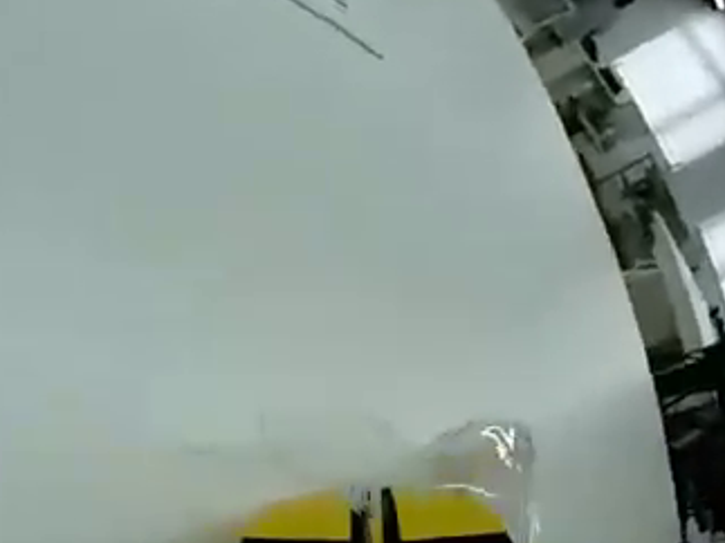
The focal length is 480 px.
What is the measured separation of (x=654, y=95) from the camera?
168.50 inches

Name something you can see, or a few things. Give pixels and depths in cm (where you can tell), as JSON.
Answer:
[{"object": "clear bag", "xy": [479, 470]}, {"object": "white table", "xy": [90, 178], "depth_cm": 11.8}]

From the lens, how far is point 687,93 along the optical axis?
13.149 feet

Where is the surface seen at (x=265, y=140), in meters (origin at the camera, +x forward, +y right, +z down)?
(0.178, -0.038, -0.051)

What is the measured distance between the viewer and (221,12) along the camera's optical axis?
189mm

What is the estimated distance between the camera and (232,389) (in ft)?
0.415

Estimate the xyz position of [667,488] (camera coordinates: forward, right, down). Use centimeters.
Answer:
(40.7, 33.8, 24.2)

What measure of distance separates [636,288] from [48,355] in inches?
94.74

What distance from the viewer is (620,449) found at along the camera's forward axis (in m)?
0.328

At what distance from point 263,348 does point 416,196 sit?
0.133 m

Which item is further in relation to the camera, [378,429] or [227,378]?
[378,429]

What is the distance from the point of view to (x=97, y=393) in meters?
0.099

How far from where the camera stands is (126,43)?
143mm

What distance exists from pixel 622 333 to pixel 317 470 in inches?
17.12

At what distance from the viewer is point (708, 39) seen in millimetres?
3838

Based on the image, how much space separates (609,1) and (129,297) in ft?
11.588

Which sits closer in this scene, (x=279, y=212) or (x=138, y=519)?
(x=138, y=519)
